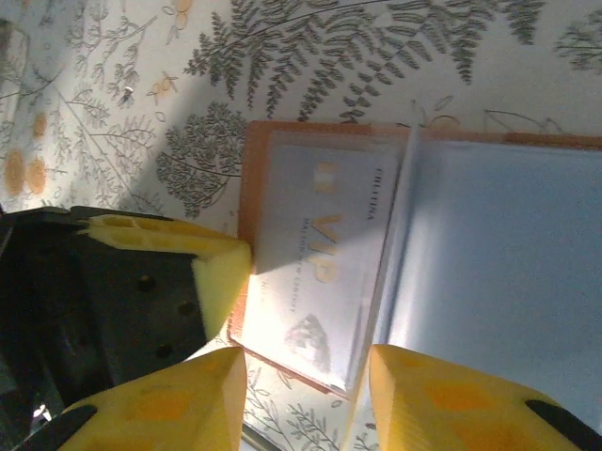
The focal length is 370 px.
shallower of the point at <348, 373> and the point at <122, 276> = point at <122, 276>
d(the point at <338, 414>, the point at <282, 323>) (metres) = 0.042
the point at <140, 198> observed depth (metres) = 0.213
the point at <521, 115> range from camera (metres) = 0.112
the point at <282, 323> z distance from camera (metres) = 0.151
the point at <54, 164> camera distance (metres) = 0.267
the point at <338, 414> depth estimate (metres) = 0.146
